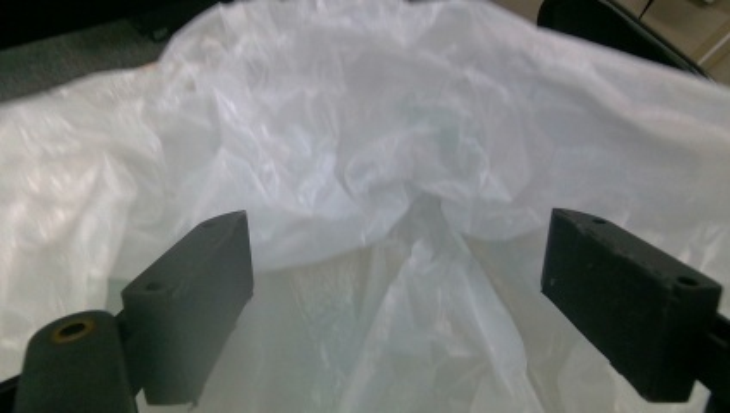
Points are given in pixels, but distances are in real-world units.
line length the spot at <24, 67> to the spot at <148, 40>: 0.4 meters
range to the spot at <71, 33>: 1.5 meters
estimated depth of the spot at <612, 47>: 0.6 meters
